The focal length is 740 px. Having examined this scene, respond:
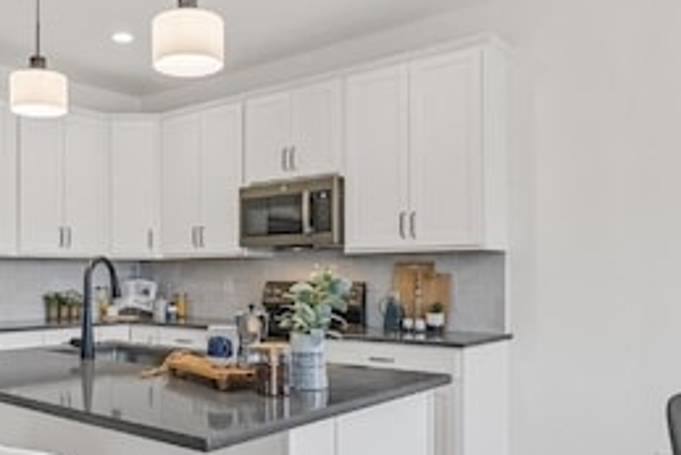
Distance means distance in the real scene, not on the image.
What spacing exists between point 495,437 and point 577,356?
57cm

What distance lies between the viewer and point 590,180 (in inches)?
155

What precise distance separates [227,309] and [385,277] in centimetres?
131

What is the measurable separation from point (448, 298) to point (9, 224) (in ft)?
9.10

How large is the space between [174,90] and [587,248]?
3.39m

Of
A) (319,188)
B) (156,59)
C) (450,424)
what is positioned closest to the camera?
(156,59)

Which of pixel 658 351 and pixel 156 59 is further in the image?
pixel 658 351

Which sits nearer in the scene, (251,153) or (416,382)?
(416,382)

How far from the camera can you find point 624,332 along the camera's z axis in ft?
12.5

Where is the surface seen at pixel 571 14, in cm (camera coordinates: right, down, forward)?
(110, -105, 403)

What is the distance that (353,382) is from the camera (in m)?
2.12

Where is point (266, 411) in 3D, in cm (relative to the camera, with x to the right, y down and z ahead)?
(-18, 43, 167)

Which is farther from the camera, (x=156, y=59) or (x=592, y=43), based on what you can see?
(x=592, y=43)

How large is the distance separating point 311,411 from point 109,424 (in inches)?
18.0

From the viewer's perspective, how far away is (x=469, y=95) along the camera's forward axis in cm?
400

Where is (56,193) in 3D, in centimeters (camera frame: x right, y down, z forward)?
(-196, -24, 482)

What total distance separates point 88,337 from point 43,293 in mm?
2809

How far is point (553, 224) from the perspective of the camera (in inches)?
158

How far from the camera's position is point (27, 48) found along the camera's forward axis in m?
4.58

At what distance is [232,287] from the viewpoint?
523 centimetres

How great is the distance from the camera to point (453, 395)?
364 cm

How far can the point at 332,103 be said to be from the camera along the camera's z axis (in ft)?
14.6

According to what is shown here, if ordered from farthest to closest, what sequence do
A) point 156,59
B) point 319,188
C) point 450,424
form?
1. point 319,188
2. point 450,424
3. point 156,59
